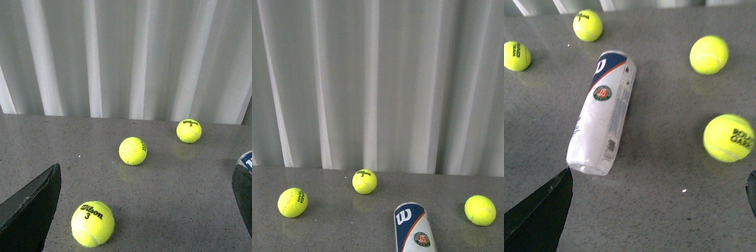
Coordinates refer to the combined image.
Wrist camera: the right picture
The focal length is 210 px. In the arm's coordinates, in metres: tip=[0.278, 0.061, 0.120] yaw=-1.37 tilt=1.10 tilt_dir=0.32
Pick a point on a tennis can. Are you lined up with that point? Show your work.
Tennis can: pixel (605, 114)
Going straight down, the gripper lands at: (680, 230)
Offset right in the image: about -0.095 m
Offset up in the image: about 0.154 m
Image right, in the arm's axes = (cos(yaw), sin(yaw)) = (cos(-1.37), sin(-1.37)) = (0.199, -0.980)
Image up, in the arm's axes = (-sin(yaw), cos(yaw)) = (0.980, 0.199)
Move = offset right * image right + offset up * image up = -0.095 * (0.199, -0.980) + 0.154 * (0.980, 0.199) = (0.132, 0.124) m
Target = tip + move = (0.278, 0.061) + (0.132, 0.124) = (0.410, 0.185) m
Length of the move = sqrt(0.132^2 + 0.124^2) = 0.181 m
Lined up (within 0.02 m)? 0.181 >= 0.02, so no
